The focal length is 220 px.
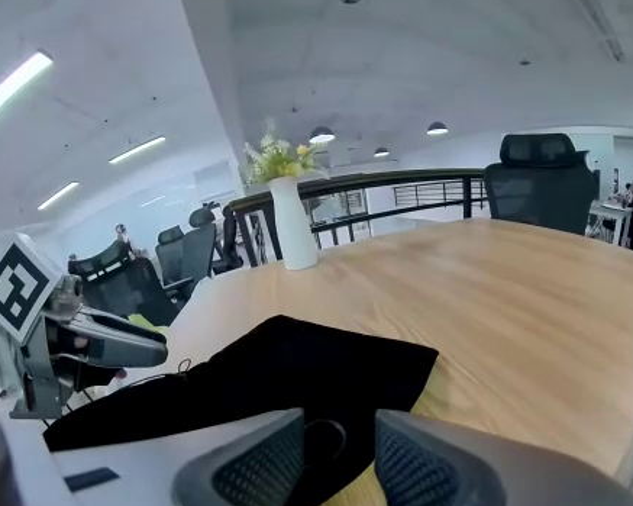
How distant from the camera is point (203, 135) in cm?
445.3

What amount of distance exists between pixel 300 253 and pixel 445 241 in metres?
0.416

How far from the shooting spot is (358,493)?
79mm

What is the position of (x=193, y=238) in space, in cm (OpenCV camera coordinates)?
(-99.5, -14.6, 170.5)

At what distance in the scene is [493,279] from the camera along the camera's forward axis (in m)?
0.309

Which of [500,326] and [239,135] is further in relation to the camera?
[239,135]

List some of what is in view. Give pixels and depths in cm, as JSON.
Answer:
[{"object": "bag", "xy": [265, 355], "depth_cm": 23.6}]

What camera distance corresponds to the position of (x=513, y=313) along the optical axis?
0.208 metres

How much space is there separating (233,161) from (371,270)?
5.390m

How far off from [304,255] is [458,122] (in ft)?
22.483

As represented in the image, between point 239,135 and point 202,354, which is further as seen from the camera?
point 239,135

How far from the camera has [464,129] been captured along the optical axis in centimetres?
498.8

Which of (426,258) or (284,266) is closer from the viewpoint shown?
(426,258)

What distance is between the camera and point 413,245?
1.946ft

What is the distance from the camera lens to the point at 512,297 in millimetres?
242

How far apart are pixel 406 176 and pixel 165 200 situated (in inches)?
208.52

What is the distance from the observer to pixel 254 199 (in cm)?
107.9

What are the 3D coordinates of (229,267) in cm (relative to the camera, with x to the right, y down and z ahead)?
(-108.8, 15.6, 268.6)
